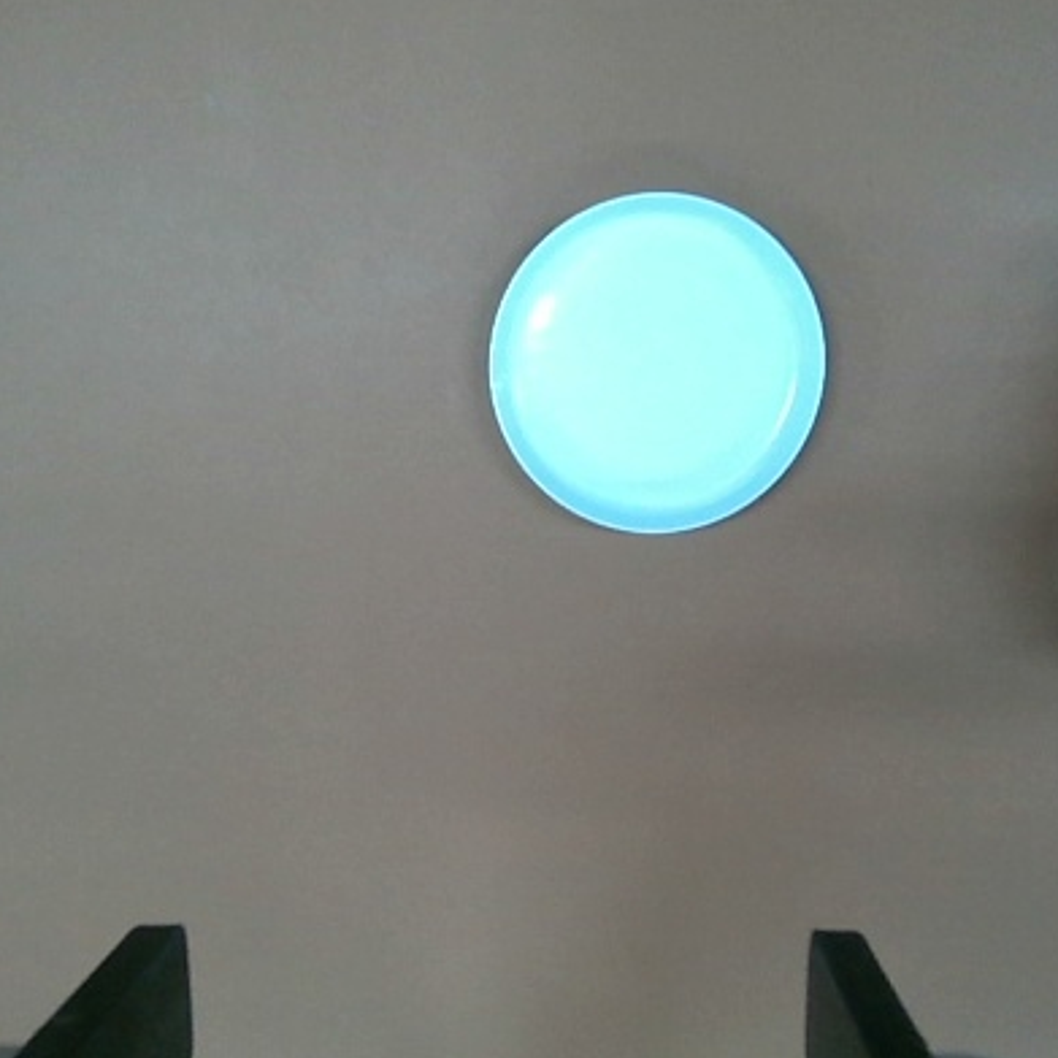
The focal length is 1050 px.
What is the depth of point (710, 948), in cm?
67.4
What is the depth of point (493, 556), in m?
0.630
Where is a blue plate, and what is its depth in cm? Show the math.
Pixel: (658, 336)
Endpoints: (657, 193), (657, 531)
Apparent size = 531 − 193 = 338 px
Real size ≈ 18.6 cm
Distance from the camera = focal length × real size / apparent size = 1050 × 18.6 / 338 = 57.8 cm
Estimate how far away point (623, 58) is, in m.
0.568
